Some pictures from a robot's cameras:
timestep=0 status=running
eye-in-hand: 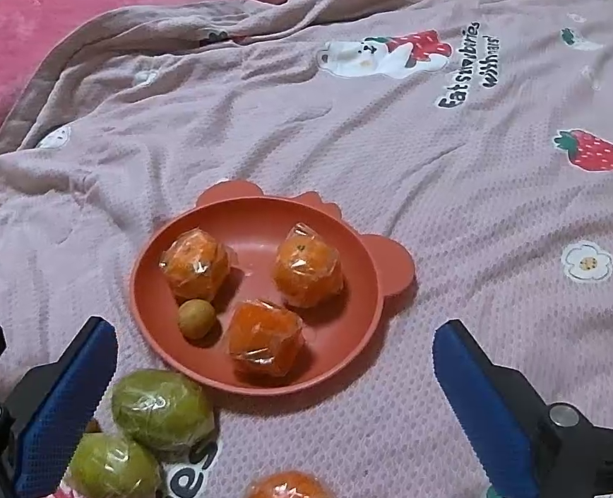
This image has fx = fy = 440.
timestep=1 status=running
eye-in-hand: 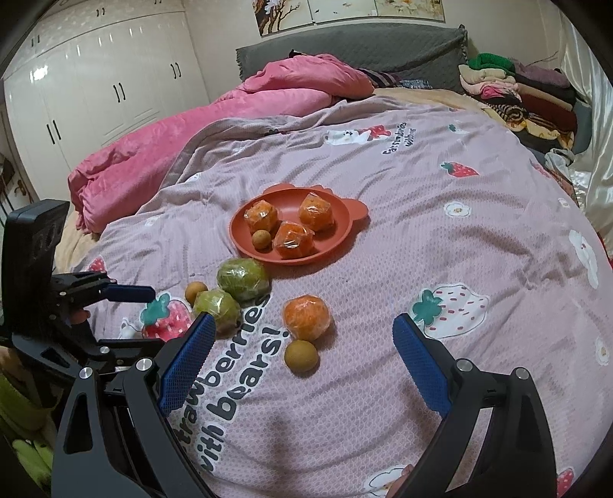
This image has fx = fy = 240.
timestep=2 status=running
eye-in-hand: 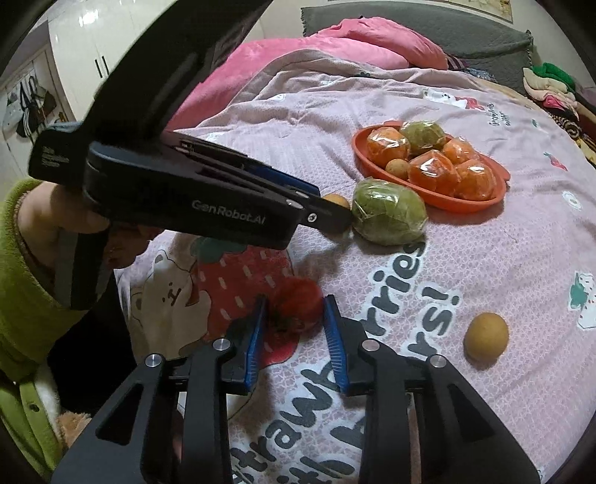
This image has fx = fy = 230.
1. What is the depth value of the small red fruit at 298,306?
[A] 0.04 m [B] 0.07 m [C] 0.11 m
[C]
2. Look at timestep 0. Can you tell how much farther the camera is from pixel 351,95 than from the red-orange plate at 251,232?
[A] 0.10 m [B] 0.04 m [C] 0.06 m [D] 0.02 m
[A]
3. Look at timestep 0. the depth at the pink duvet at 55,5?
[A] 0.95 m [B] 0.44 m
[B]
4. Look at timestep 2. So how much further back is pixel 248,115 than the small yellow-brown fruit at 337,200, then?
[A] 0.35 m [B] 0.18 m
[B]
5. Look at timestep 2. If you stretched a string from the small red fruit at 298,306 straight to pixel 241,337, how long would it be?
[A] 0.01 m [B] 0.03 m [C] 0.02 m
[B]
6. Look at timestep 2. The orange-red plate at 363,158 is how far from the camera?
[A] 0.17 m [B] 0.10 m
[A]
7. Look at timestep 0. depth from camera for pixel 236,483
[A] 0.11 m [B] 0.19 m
[B]
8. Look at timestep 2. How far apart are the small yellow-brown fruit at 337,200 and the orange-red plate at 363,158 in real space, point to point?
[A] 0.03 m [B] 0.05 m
[B]
